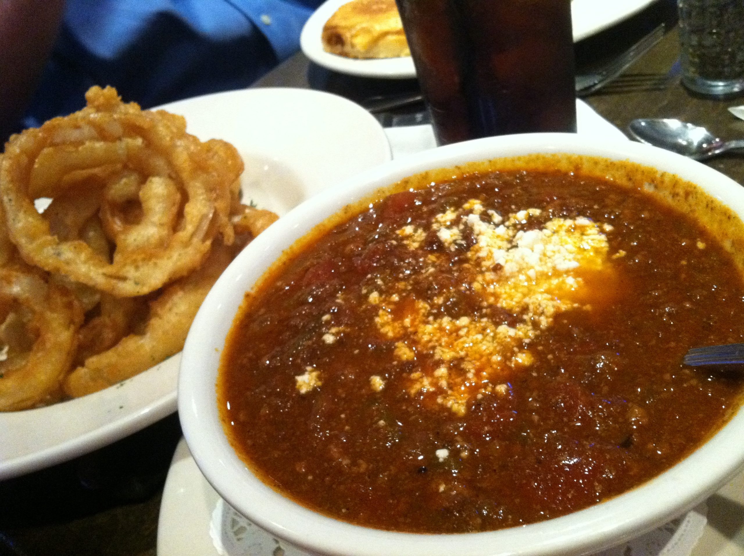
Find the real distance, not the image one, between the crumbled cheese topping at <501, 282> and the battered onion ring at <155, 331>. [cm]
approximately 11.6 cm
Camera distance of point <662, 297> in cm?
approximately 19.9 cm
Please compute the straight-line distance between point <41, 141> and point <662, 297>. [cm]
approximately 19.9 cm
